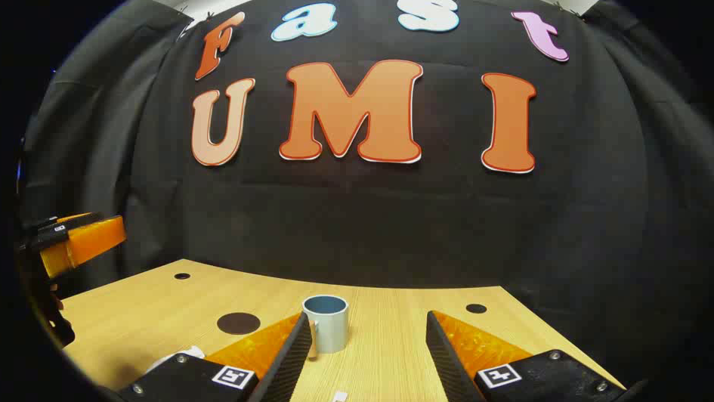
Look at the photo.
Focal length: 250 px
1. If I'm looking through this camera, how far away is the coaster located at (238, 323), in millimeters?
386 millimeters
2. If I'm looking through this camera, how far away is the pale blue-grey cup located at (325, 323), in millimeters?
329 millimeters
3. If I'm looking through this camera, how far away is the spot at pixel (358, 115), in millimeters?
547 millimeters
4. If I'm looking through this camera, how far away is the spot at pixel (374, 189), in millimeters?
579 millimeters
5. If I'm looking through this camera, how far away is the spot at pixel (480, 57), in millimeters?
470 millimeters
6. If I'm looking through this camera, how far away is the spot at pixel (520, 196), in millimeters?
520 millimeters
